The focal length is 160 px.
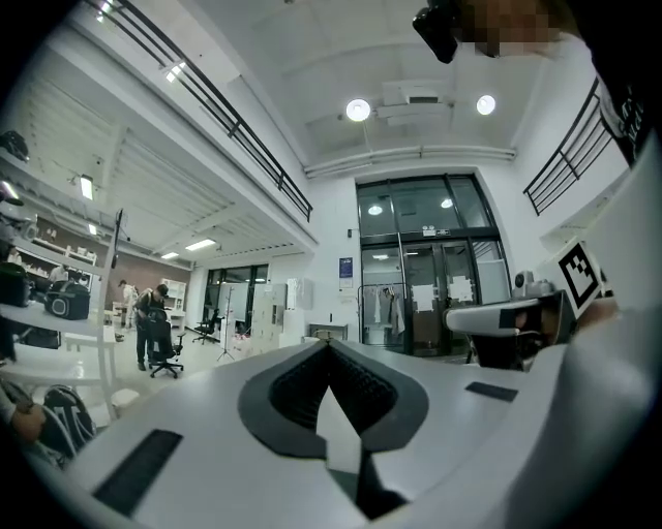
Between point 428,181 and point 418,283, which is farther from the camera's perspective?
point 428,181

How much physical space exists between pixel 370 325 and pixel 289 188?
3290 millimetres

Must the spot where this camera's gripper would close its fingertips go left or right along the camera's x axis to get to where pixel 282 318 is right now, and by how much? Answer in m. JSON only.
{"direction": "left", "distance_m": 0.850}

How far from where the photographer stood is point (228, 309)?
10.366 ft

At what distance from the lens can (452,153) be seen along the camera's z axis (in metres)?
2.797

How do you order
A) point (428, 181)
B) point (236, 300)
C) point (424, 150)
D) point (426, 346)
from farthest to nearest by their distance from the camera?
point (236, 300)
point (428, 181)
point (424, 150)
point (426, 346)

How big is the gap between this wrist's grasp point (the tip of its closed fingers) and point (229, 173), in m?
2.005

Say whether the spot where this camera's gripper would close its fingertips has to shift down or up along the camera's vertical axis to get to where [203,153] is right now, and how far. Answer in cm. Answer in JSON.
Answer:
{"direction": "up", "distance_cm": 114.6}

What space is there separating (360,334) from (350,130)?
194.24 inches

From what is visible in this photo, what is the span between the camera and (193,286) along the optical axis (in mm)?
4619

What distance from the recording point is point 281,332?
2928 millimetres

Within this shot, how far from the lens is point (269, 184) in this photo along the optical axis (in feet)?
6.440

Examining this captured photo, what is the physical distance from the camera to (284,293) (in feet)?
10.369

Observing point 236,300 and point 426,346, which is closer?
point 426,346

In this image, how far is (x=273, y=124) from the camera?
2.606 m

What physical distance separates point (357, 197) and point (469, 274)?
3231 millimetres

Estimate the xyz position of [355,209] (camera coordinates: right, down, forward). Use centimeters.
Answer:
(71.5, -134.2, 357.2)

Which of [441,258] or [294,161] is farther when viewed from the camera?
[294,161]

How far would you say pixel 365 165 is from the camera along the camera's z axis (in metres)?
3.524

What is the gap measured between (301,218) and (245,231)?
1.278m

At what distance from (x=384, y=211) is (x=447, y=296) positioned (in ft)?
7.910

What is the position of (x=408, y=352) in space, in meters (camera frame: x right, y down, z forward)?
(1.652, 1.760, 2.663)

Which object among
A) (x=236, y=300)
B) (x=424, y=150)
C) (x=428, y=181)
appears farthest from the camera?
(x=236, y=300)

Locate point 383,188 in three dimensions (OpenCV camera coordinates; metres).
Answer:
(1.548, -2.058, 3.791)

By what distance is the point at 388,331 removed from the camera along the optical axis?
2.892m

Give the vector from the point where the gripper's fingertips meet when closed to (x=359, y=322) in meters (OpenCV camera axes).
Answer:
(0.652, 1.073, 2.776)

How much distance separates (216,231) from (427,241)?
15.206 ft
